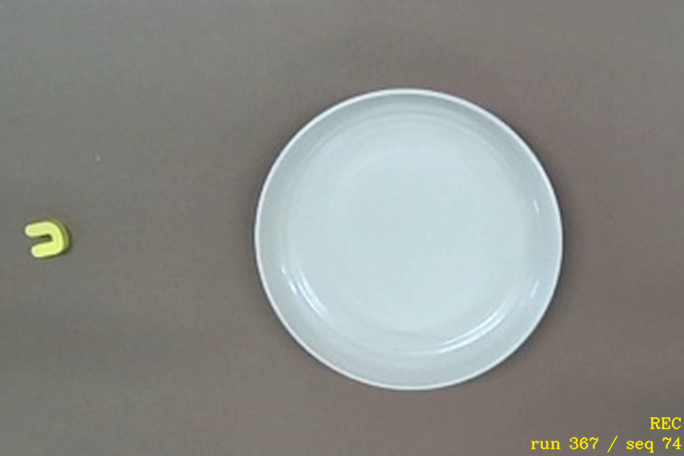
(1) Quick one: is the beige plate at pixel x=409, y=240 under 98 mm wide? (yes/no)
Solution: No.
